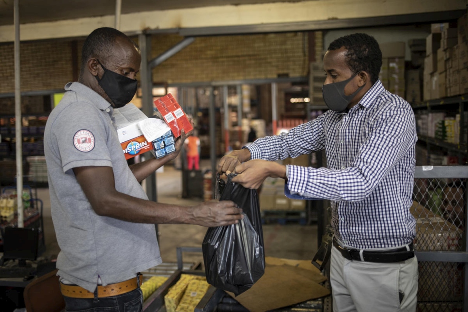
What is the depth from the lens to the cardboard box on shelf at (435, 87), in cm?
524.4
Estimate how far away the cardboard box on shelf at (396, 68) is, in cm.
624.6
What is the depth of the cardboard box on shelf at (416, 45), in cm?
635.9
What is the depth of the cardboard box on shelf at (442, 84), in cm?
487.3
